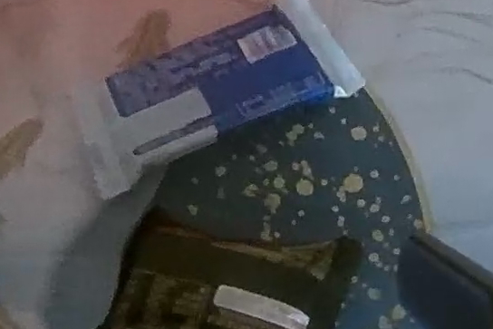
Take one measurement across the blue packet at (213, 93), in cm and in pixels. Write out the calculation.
Real size ≈ 9.3 cm
Endpoints: (90, 154), (332, 36)
Size in the image = sqrt((332 - 90)^2 + (154 - 36)^2) = 269 px
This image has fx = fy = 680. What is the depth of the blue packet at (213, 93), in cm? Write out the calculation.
Distance from the camera = focal length * real size / size in the image = 680 * 9.3 / 269 = 23.5 cm
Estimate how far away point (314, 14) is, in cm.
23.7
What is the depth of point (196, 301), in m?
0.173
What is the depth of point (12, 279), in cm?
21.3
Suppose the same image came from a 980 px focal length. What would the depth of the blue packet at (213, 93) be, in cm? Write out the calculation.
Distance from the camera = focal length * real size / size in the image = 980 * 9.3 / 269 = 33.9 cm
